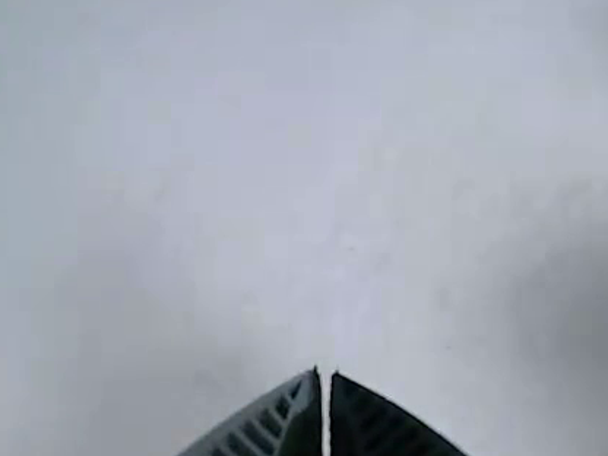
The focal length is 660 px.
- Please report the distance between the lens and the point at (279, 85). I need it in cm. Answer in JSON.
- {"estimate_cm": 25.0}
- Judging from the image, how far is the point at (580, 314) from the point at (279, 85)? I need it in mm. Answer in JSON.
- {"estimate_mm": 134}
